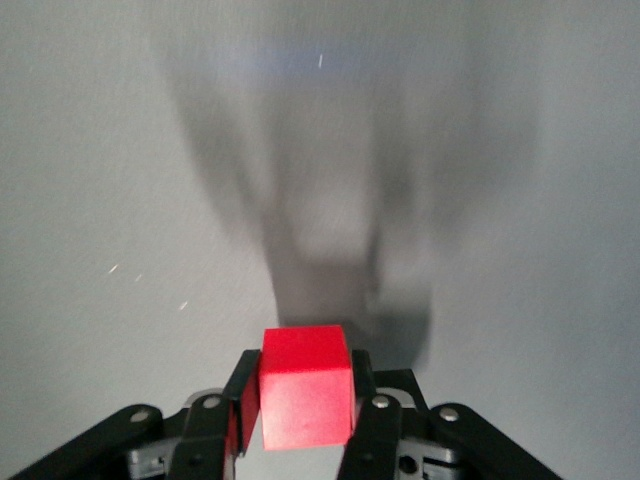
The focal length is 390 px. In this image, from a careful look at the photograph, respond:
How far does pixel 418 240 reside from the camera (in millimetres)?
173

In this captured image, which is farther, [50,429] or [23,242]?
[50,429]

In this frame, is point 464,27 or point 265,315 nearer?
point 464,27

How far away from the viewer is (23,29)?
0.14 m

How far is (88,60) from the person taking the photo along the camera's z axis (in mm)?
147

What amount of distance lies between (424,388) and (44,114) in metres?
0.22

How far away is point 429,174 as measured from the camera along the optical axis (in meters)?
0.16

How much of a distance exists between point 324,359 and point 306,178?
73mm

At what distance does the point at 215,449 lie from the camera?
8.9cm

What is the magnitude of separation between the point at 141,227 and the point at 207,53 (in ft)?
0.26

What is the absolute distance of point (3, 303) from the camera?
0.19 metres

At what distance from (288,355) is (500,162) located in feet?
0.38

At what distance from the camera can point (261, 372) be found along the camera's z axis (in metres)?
0.14

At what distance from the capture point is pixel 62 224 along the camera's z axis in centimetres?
17.4

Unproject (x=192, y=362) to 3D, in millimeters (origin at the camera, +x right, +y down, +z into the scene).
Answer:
(-69, 64, 203)

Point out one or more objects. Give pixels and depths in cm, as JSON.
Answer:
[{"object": "red cube", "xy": [306, 372], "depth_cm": 14.0}]

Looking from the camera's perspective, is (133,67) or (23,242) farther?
(23,242)

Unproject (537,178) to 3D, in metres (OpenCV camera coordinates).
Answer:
(0.089, -0.026, 0.160)
